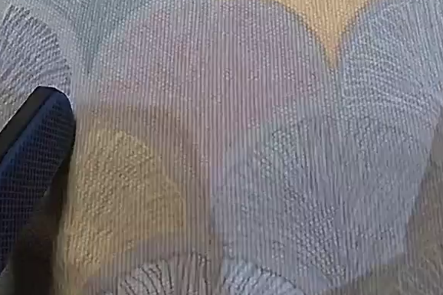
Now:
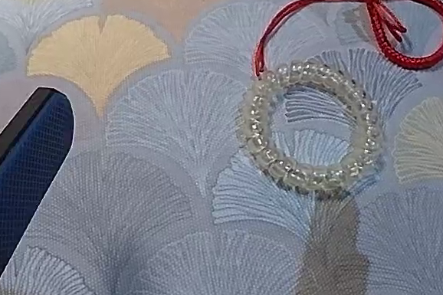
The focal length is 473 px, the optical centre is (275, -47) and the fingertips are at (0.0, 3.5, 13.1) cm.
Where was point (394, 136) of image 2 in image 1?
out of view
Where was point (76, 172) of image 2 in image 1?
[299, 146]
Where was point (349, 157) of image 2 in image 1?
out of view
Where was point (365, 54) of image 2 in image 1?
out of view
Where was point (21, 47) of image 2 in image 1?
out of view
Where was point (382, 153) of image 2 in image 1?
out of view
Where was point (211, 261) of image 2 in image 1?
out of view
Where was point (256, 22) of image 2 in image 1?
out of view
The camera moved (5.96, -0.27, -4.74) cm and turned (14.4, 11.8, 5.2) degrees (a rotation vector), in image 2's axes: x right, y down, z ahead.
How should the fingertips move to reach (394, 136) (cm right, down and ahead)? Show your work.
Match in image 1: out of view, so can't triangulate
Depth ≈ 16.6 cm
Right of the camera ≈ 4.5 cm
Down from the camera ≈ 7.0 cm
Offset = (right, down, depth) - fingertips = (4.5, 7.0, 16.6) - (0.0, 3.5, 13.1) = (4.5, 3.5, 3.5) cm
Between the fingers? no
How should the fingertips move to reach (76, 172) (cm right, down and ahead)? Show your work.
Match in image 1: (299, 146)
Lens distortion: too large to triangulate
Depth ≈ 14.1 cm
Right of the camera ≈ -6.9 cm
Down from the camera ≈ 7.6 cm
Offset = (right, down, depth) - fingertips = (-6.9, 7.6, 14.1) - (0.0, 3.5, 13.1) = (-6.9, 4.1, 1.0) cm
Between the fingers? no
